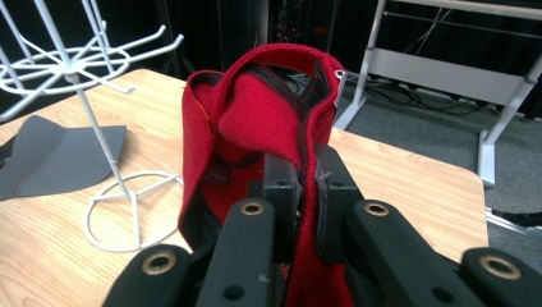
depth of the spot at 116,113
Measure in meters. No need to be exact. 0.6 meters
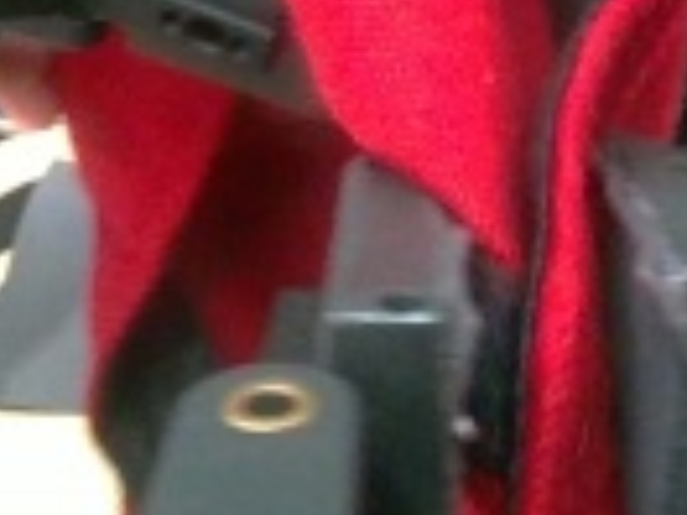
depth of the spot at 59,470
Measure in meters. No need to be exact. 0.5 meters
